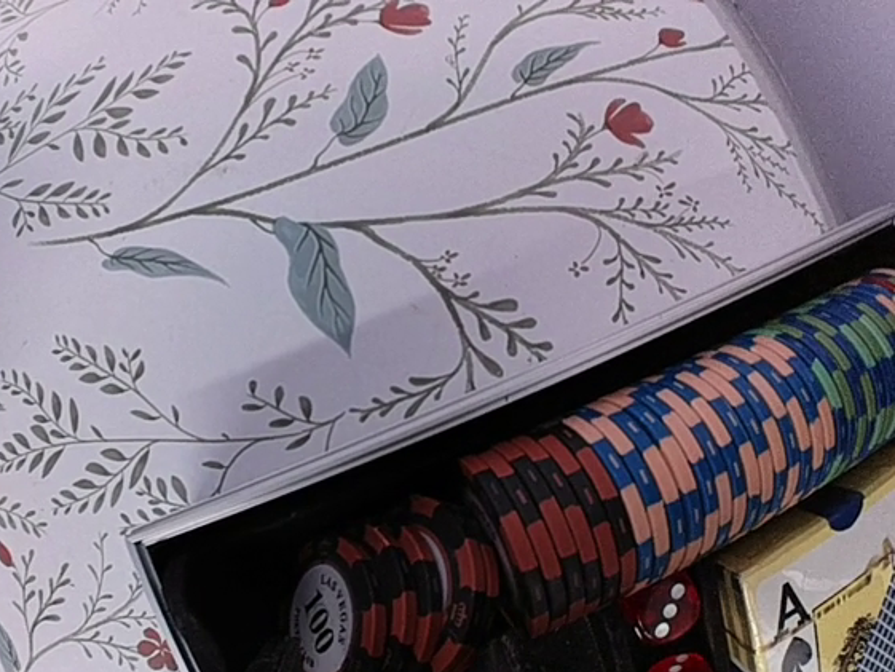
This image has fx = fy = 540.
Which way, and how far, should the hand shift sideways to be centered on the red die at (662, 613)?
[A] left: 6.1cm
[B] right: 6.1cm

[B]

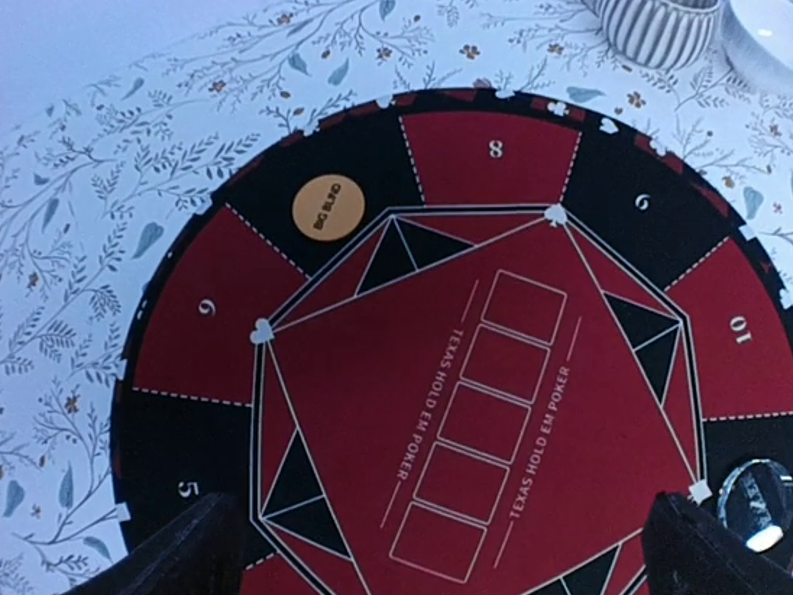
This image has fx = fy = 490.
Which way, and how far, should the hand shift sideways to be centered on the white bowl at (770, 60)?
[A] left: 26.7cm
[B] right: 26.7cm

[B]

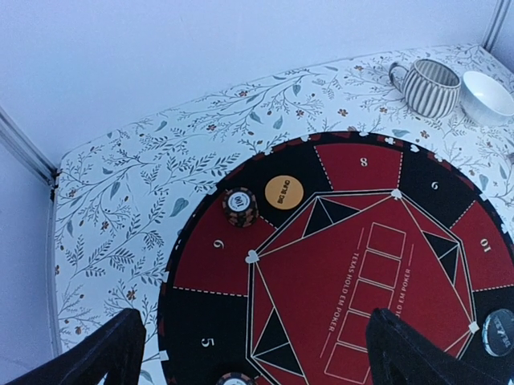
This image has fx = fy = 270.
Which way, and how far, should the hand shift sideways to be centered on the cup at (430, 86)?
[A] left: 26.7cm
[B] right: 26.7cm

[B]

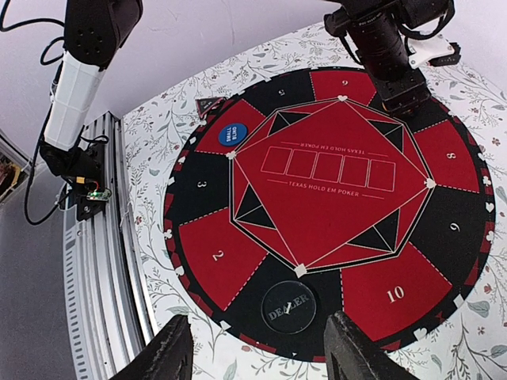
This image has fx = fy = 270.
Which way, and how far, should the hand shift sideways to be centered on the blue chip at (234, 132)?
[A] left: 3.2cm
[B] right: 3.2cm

[A]

